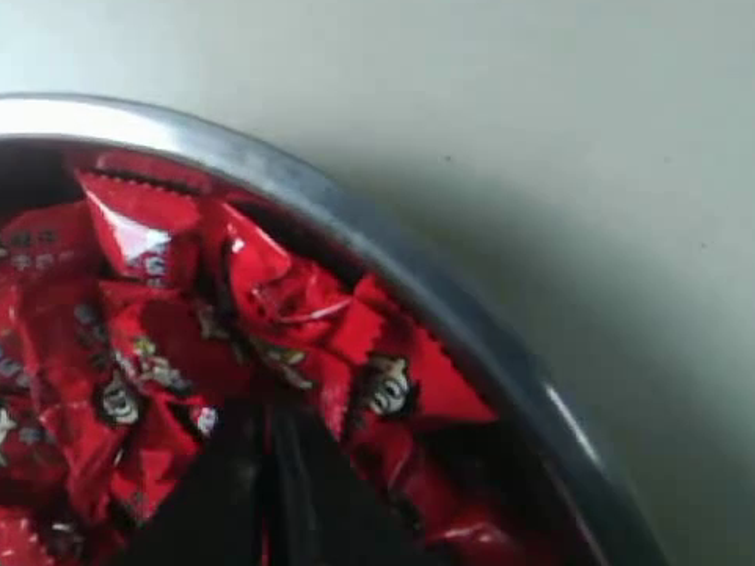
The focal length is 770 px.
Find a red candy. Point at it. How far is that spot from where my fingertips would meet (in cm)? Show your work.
Where the fingertips would meet: pixel (268, 451), depth ≈ 12.0 cm
Red candy: pixel (146, 224), depth ≈ 14.8 cm
Forward = object depth − fingertip depth = 14.8 − 12.0 = 2.8 cm
Right of the fingertips ≈ -2.3 cm
Down from the fingertips ≈ -3.6 cm
Distance = √(forward² + right² + down²) = √(2.8² + (-2.3)² + (-3.6)²) = 5.1 cm
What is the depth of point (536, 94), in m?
0.14
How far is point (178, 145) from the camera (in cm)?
12.8
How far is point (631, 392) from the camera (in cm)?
13.7
